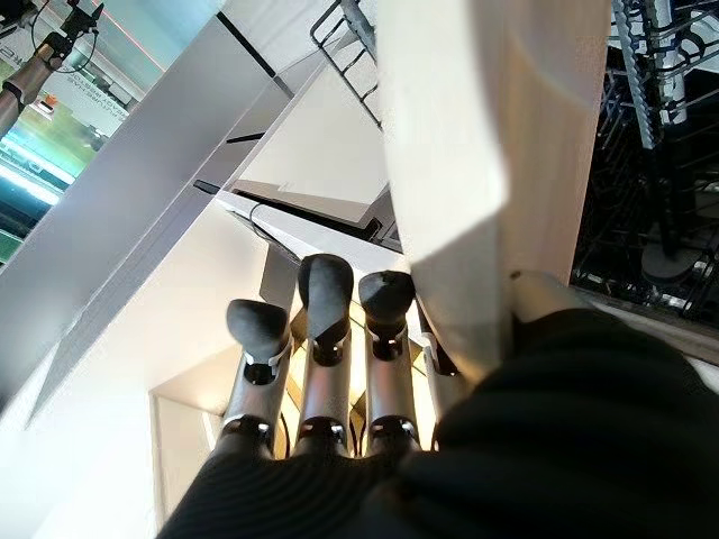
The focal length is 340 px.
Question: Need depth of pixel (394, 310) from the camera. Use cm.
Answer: 9.8 centimeters.

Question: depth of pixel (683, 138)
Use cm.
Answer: 29.8 centimeters.

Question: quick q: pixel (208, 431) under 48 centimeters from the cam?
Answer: No.

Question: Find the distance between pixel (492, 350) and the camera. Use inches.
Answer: 3.1 inches.

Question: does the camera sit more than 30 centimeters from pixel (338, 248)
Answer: Yes.

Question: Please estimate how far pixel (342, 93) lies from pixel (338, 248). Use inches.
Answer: 20.9 inches.

